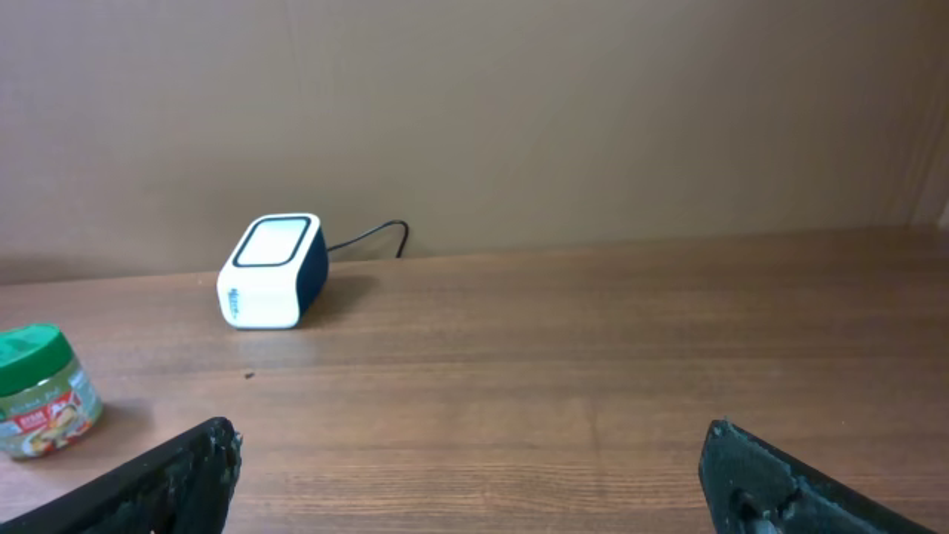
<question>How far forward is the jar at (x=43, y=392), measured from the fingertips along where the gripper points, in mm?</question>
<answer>206mm</answer>
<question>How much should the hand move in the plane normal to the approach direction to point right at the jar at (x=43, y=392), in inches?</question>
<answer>left by 12.4in / down by 6.3in</answer>
